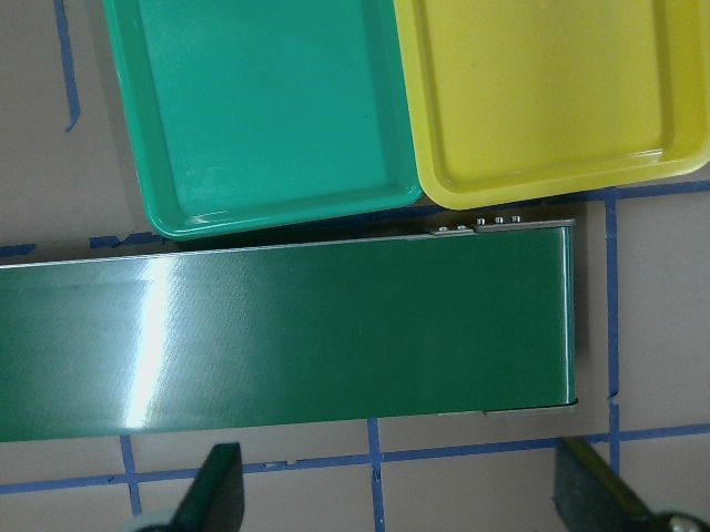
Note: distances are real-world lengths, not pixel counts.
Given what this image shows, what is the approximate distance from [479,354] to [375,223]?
15.0 centimetres

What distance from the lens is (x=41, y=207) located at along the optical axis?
479 mm

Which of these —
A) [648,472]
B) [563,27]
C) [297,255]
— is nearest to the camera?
[297,255]

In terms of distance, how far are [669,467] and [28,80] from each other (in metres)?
0.712

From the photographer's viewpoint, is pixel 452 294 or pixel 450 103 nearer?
pixel 452 294

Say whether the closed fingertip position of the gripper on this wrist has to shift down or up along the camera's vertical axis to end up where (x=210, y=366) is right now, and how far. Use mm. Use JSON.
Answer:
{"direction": "down", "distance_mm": 25}

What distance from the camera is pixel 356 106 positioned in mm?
462

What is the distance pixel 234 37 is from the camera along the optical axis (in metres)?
0.454

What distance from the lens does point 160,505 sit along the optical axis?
0.520 m

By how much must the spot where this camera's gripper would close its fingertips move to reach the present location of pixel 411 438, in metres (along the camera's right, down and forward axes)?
(0.041, 0.112, 0.346)

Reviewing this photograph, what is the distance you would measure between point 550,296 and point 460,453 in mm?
194

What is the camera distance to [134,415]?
0.431 m

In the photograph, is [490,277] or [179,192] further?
[179,192]

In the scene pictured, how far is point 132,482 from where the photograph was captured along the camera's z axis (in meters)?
0.516

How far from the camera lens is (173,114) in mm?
463

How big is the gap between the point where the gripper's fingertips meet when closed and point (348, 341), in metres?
0.260

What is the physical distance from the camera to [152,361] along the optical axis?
42.4 centimetres

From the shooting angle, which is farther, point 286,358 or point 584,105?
point 584,105

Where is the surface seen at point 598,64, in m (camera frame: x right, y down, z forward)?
(0.213, -0.178, 0.455)

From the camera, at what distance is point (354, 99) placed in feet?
1.512

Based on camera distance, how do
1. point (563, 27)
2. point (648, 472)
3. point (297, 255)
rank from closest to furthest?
point (297, 255) → point (563, 27) → point (648, 472)

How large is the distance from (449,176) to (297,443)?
0.971ft

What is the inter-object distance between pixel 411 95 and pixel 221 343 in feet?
0.849

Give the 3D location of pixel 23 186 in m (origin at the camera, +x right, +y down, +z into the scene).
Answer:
(-0.309, -0.074, 0.476)

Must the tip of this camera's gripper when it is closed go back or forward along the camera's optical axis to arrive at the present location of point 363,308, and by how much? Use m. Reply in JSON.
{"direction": "forward", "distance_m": 0.256}

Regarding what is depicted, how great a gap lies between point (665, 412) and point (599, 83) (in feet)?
1.052

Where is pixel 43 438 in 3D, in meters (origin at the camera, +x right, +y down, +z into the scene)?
(-0.266, 0.146, 0.435)
